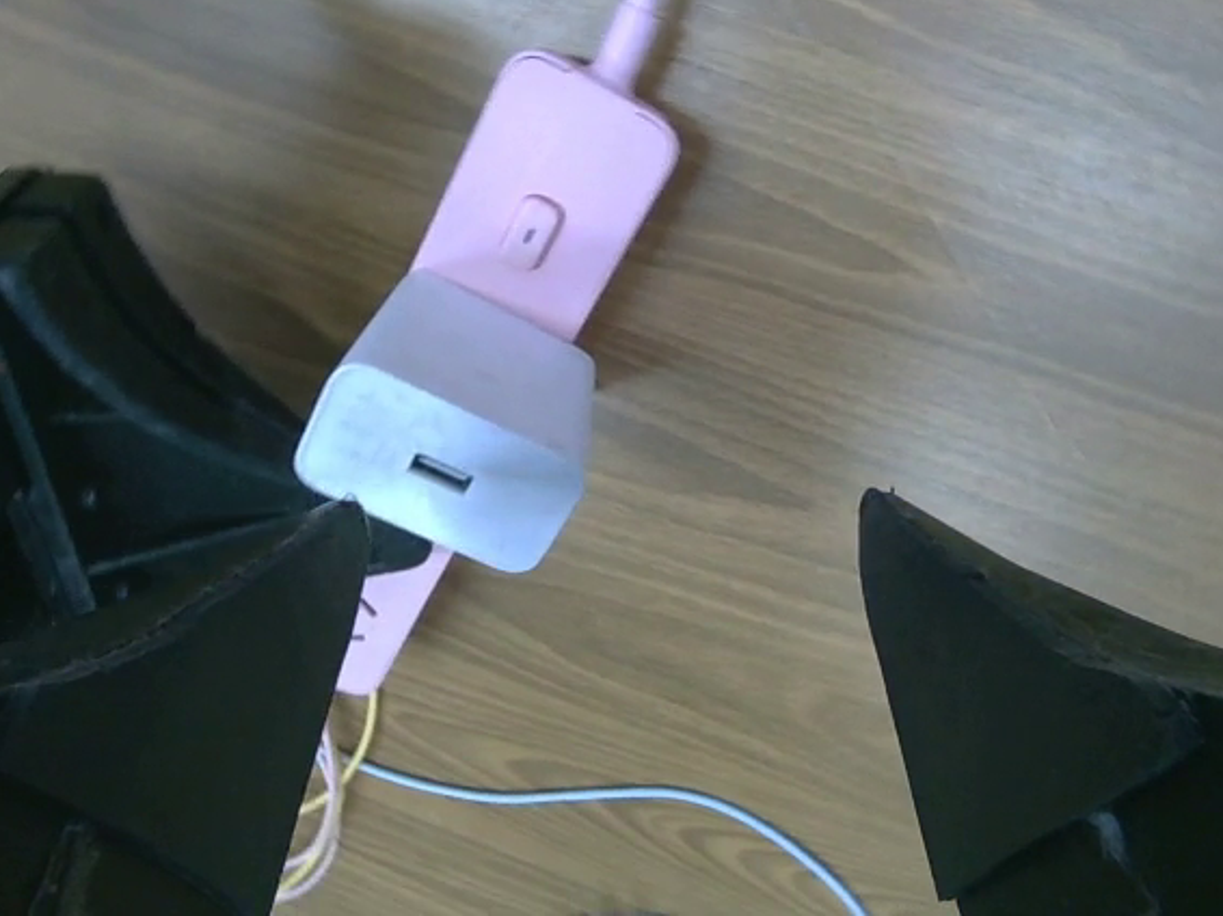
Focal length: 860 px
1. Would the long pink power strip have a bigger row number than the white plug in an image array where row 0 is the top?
no
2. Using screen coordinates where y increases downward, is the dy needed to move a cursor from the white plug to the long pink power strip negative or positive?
negative
